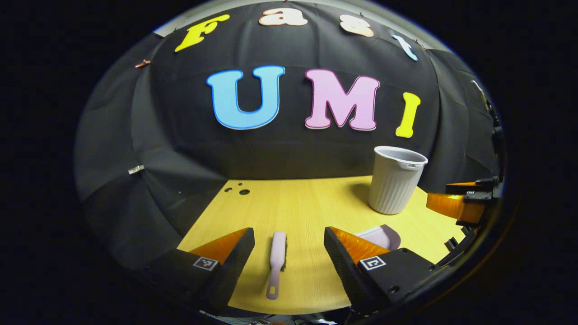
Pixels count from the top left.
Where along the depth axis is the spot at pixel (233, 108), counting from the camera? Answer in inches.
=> That's 21.0 in.
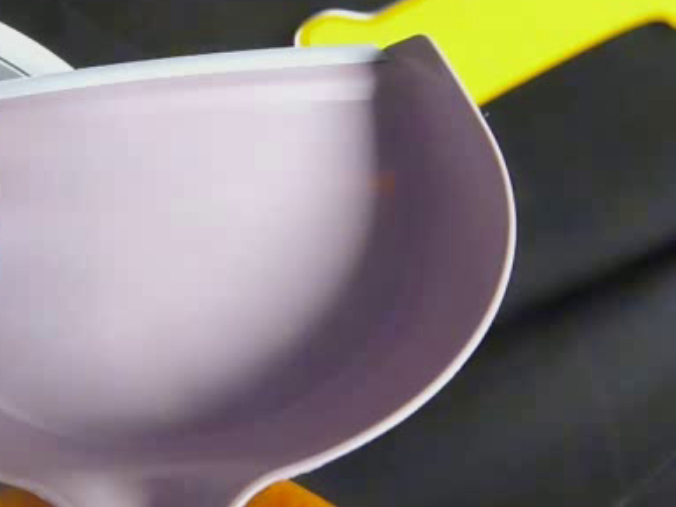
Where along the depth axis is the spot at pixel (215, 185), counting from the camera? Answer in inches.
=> That's 6.4 in.
